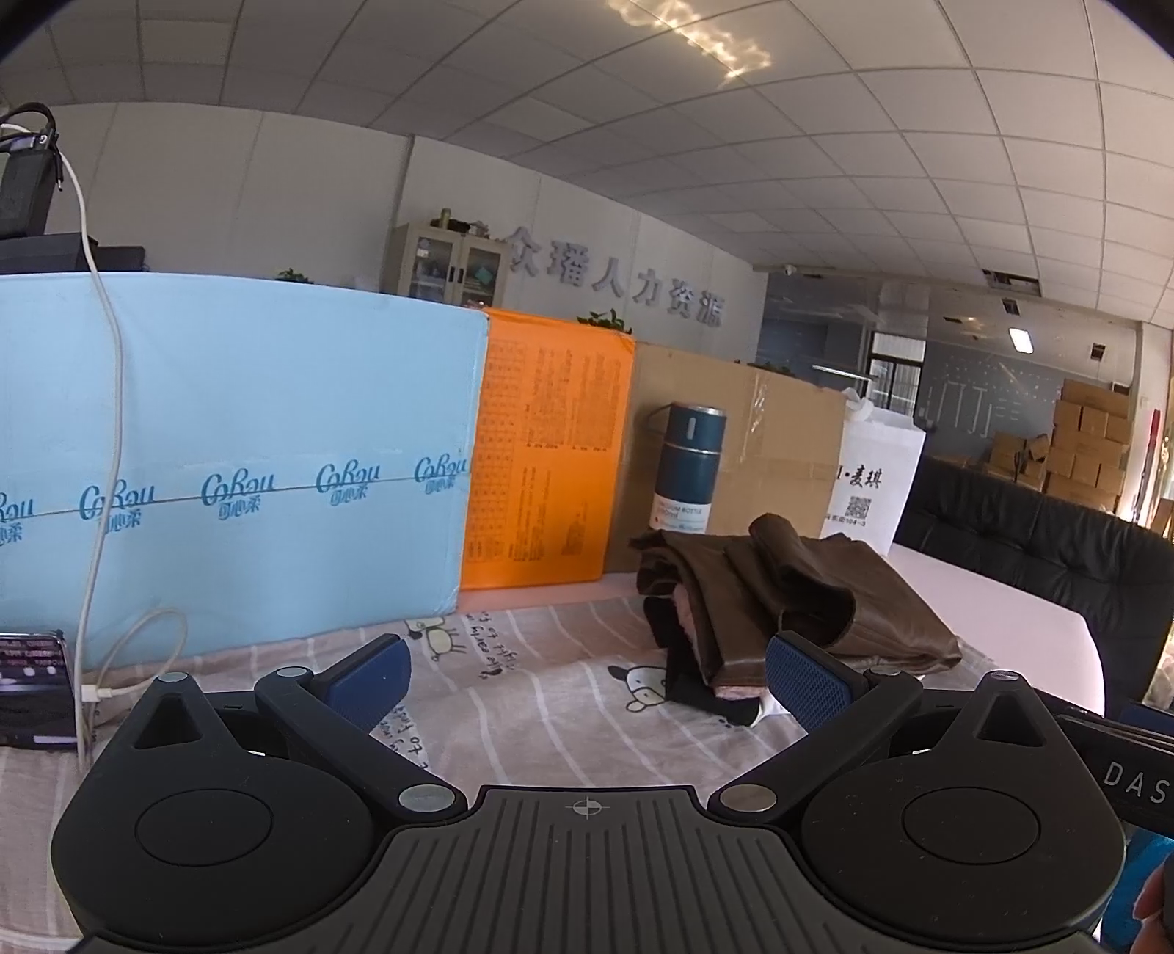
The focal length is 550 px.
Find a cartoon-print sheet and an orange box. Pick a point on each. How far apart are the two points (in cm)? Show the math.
Cartoon-print sheet: pixel (527, 676), depth ~ 36.0 cm
Orange box: pixel (546, 456), depth ~ 56.2 cm
Offset in the image plane ~ 16.6 cm
Depth offset = 56.2 - 36.0 = 20.2 cm
Distance = sqrt(offset in the image plane**2 + depth offset**2) = sqrt(16.6**2 + 20.2**2) = 26.1 cm
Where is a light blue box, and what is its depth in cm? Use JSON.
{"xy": [234, 456], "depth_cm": 29.7}
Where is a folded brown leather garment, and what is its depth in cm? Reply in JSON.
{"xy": [793, 595], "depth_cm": 38.5}
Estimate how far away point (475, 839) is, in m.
0.055
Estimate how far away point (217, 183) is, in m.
2.555
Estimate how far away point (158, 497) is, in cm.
25.9
